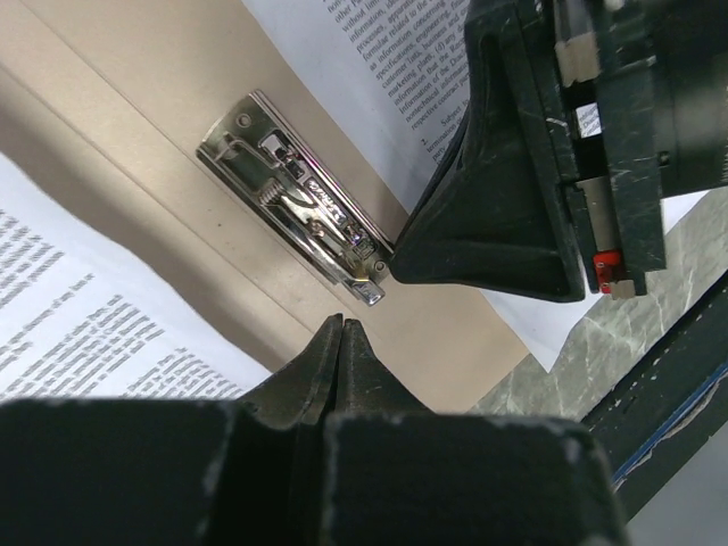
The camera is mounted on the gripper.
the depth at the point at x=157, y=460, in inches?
It's 1.2 inches away.
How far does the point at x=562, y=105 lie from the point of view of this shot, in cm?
Approximately 10.7 centimeters.
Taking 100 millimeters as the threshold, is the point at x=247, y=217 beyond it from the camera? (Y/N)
Y
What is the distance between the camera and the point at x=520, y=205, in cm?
Somewhere near 14.4 centimeters.
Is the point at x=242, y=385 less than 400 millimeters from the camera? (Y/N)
Y
